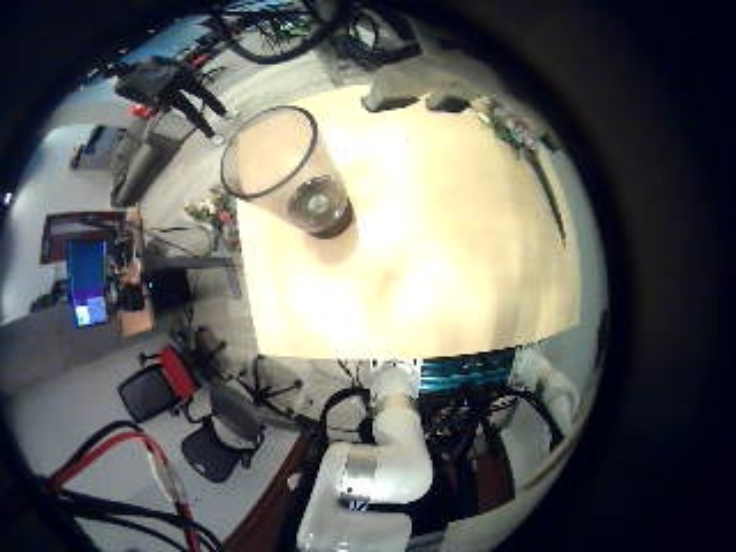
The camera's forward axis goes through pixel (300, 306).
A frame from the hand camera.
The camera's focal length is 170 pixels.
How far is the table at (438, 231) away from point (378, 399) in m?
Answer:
0.389 metres
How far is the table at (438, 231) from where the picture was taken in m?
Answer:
0.275 metres
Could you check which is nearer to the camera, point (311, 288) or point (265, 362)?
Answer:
point (311, 288)
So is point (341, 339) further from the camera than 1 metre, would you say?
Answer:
nope
